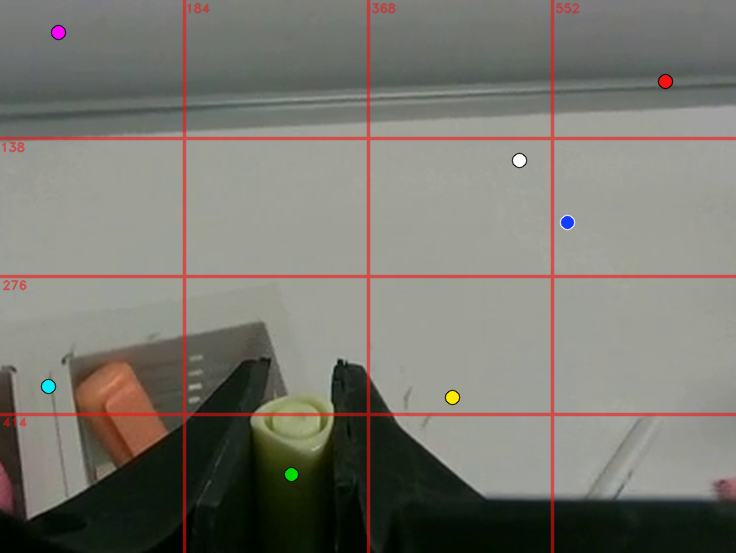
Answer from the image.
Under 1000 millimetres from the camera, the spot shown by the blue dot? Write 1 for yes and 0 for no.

1

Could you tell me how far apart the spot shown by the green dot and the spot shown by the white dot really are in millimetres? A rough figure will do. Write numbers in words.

four hundred eighty-nine millimetres

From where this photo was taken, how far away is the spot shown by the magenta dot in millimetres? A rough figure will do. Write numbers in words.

five hundred nine millimetres

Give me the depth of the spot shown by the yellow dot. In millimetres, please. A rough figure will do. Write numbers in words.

four hundred forty-five millimetres

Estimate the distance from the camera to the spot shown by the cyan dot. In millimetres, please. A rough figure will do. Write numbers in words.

two hundred sixty-four millimetres

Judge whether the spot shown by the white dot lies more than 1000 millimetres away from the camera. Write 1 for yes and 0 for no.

0

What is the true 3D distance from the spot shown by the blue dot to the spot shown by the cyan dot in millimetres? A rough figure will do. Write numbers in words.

three hundred eighty-two millimetres

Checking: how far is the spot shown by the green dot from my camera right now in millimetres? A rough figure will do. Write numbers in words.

one hundred eight millimetres

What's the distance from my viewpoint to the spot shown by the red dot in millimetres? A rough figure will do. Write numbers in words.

six hundred eighty-eight millimetres

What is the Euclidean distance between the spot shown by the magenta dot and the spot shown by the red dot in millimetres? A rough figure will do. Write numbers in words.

five hundred one millimetres

